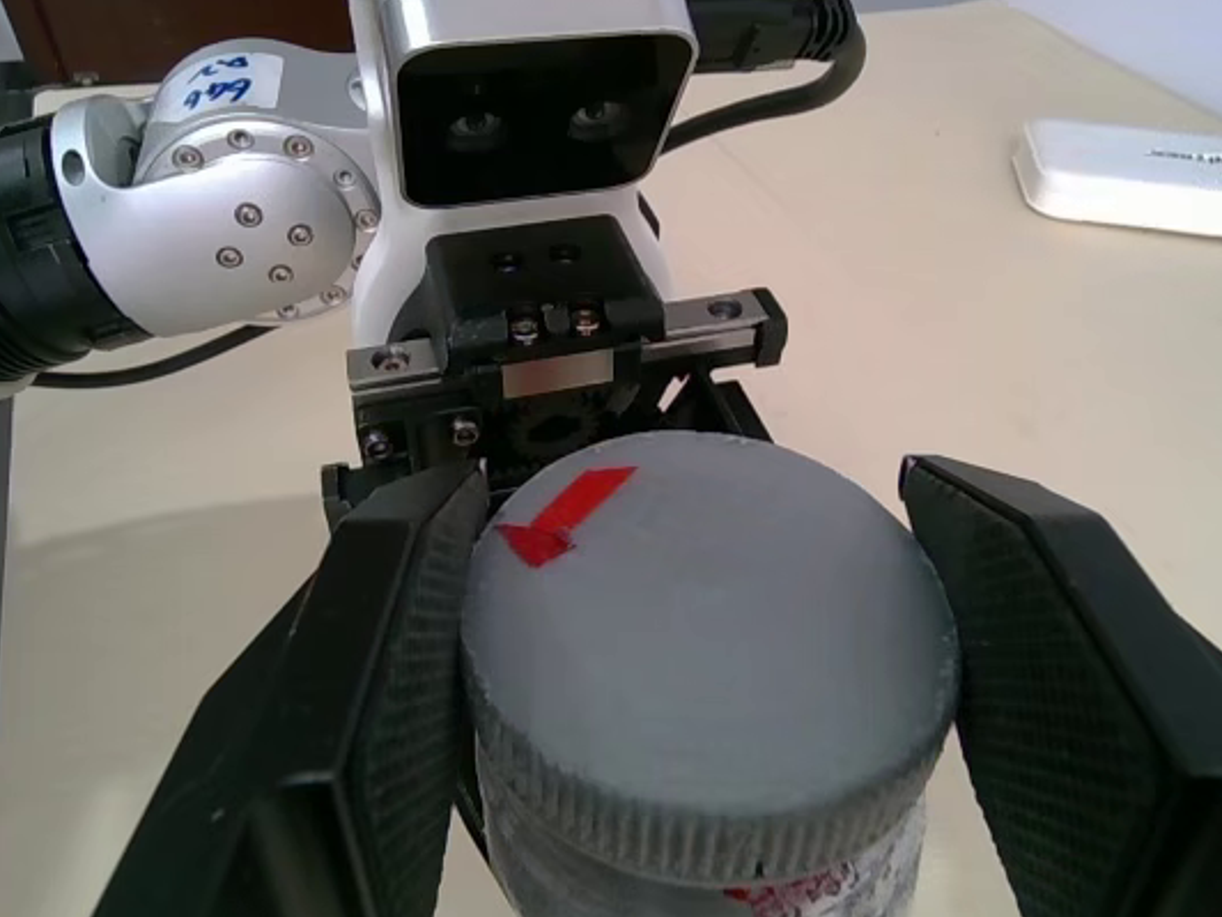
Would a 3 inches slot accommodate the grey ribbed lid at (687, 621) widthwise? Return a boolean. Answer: True
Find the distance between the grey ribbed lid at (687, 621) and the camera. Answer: Its depth is about 3.3 inches.
